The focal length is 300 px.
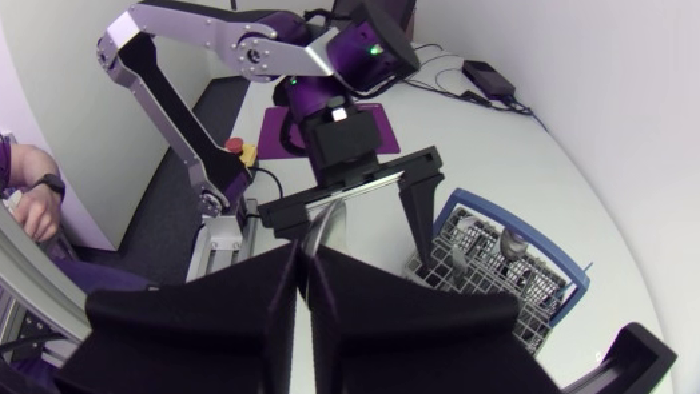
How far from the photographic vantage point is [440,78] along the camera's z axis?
3.523ft

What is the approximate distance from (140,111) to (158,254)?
0.854 metres

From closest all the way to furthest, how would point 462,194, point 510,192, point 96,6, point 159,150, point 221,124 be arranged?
1. point 462,194
2. point 510,192
3. point 96,6
4. point 159,150
5. point 221,124

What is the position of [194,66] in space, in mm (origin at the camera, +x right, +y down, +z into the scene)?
(-1326, -1127, 2199)

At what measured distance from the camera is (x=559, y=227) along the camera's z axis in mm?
572

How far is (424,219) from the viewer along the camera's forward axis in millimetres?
248

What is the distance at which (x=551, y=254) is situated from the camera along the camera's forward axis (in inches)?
10.57

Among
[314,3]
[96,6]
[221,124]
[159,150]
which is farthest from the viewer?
[314,3]

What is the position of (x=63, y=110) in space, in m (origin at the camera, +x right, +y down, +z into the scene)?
(-1.136, -0.325, 0.771)

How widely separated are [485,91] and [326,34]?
0.943 m

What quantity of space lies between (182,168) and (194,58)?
1.168 m

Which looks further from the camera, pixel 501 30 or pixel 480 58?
pixel 480 58

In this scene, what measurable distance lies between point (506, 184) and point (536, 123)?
1.333 feet

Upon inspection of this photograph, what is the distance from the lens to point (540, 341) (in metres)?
0.292

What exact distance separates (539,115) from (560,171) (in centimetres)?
28.8

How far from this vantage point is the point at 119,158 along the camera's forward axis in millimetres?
1228

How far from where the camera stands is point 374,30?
8.08 inches

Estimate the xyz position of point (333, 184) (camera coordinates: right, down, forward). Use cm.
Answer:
(-1.3, -0.9, 23.6)

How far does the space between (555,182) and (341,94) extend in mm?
710

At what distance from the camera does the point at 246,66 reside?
0.249m

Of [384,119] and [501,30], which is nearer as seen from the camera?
[384,119]

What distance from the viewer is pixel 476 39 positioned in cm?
120.3
